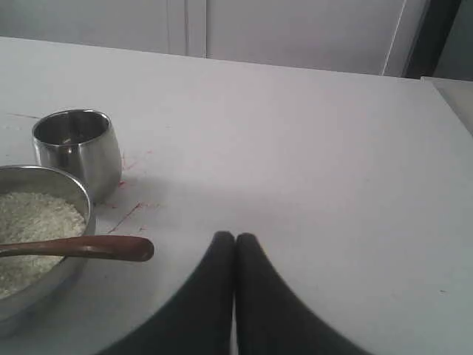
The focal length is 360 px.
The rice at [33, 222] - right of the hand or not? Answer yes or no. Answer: no
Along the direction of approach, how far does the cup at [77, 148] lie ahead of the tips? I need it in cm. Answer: ~21.7 cm
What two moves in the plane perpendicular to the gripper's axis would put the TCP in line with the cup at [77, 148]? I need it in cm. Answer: 14.1 cm to the left; 3.4 cm down
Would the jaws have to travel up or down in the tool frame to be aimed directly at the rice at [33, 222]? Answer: down
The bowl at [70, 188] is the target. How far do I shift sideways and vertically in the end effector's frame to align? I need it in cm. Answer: 13.4 cm to the left; 5.6 cm down
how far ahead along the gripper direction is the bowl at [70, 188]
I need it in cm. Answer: ~17.5 cm
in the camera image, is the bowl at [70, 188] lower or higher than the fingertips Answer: higher
